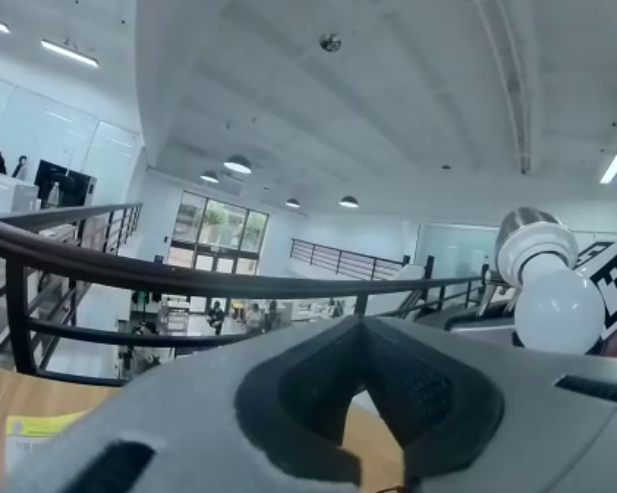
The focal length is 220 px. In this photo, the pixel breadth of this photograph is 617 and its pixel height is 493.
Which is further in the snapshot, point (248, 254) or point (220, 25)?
point (248, 254)

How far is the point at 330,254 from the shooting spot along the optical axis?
6.909 metres

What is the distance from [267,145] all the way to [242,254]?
3.730 metres

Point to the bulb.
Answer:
[557, 310]

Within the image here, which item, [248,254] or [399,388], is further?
[248,254]

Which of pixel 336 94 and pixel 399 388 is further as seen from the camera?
pixel 336 94

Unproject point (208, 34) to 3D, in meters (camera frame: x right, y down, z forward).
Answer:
(-1.686, -2.992, 2.358)

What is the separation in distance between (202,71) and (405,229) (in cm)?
591.2

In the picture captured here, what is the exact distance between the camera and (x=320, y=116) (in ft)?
13.661

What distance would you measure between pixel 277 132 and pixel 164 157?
3805 millimetres

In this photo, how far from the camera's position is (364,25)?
1.762 m

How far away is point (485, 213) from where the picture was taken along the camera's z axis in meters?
4.115

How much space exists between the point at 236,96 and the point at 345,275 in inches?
213.87

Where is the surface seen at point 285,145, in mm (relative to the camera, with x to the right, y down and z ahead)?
(-728, -2744, 5793)

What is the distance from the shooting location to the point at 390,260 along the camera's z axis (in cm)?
584.3

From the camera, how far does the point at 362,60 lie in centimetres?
234.8

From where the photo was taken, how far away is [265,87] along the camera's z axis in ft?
11.635

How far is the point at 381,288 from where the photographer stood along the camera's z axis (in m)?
1.325
